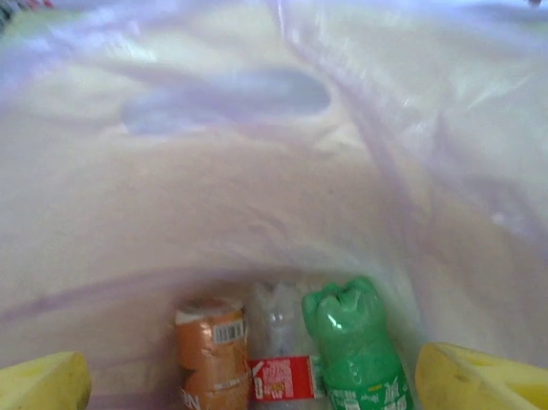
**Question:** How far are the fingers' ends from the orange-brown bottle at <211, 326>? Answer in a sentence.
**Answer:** That's about 19.8 cm.

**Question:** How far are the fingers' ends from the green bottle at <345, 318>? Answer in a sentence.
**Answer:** That's about 19.6 cm.

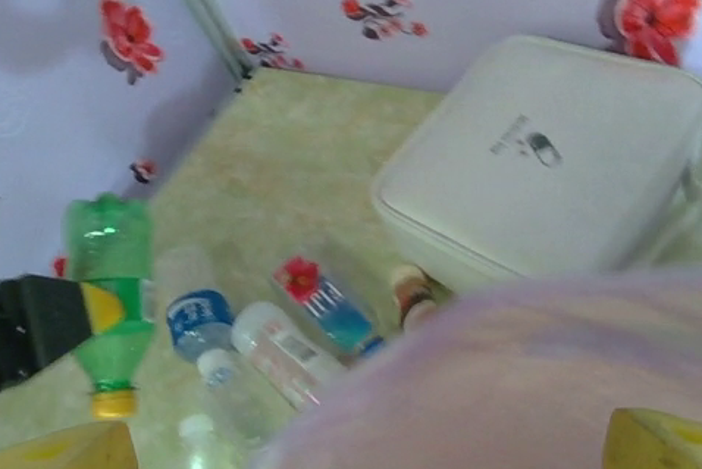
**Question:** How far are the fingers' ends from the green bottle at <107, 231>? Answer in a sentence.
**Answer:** That's about 38.5 cm.

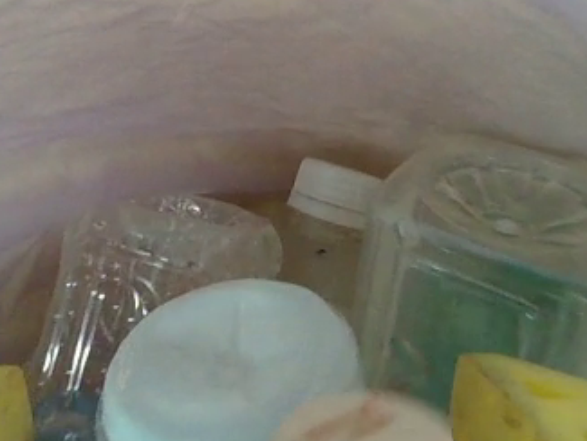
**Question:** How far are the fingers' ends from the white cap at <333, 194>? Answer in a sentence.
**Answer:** That's about 14.2 cm.

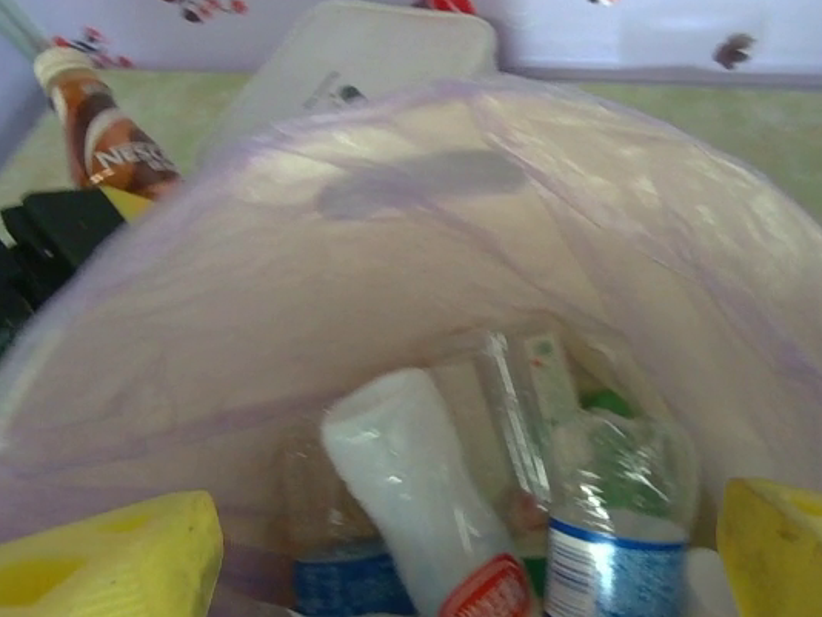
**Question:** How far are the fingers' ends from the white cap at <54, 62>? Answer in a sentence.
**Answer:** That's about 41.5 cm.

